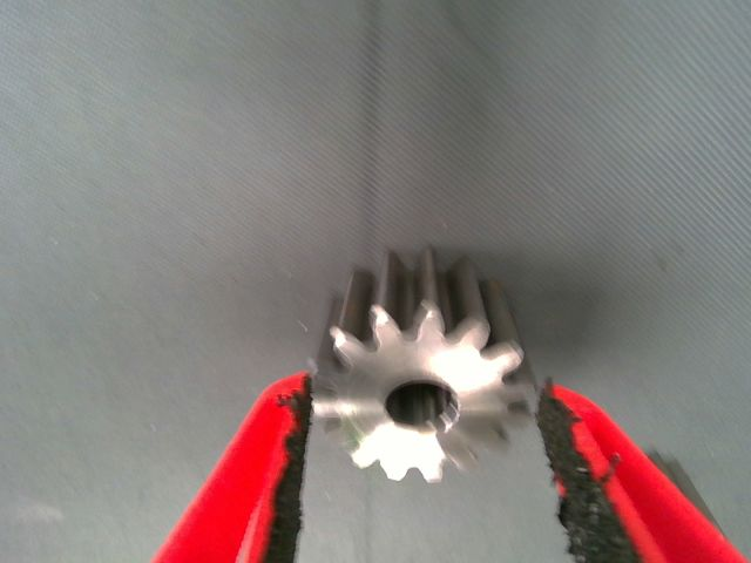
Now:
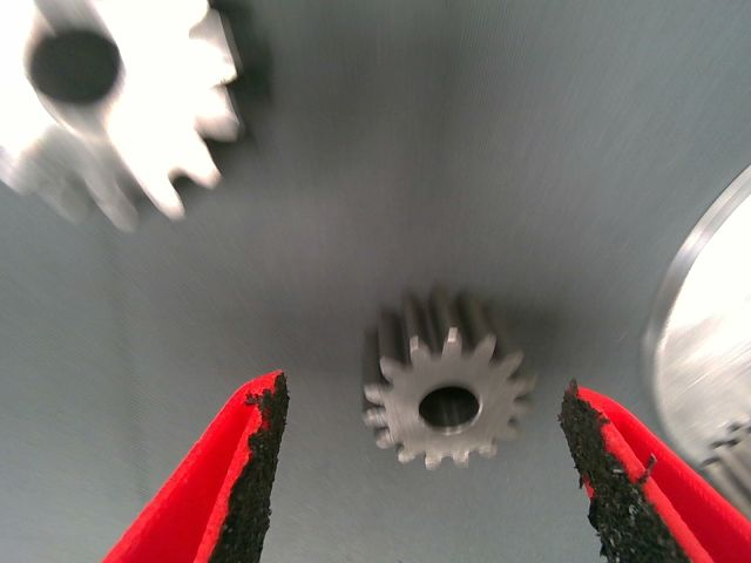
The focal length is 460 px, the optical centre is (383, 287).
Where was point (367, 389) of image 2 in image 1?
moved
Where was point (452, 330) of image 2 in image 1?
moved
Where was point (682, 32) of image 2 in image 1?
out of view
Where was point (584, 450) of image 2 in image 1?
on the gripper
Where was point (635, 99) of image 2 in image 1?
out of view
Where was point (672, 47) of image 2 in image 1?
out of view
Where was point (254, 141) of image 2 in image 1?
hidden
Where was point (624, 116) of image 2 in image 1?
out of view
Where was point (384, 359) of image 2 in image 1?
moved
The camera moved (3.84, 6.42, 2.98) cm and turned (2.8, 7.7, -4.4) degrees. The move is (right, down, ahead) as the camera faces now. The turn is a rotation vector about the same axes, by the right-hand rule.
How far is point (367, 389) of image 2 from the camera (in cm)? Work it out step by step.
In image 1: it moved, so can't triangulate
Depth ≈ 11.4 cm
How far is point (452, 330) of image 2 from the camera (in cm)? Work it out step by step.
In image 1: it moved, so can't triangulate
Depth ≈ 11.1 cm
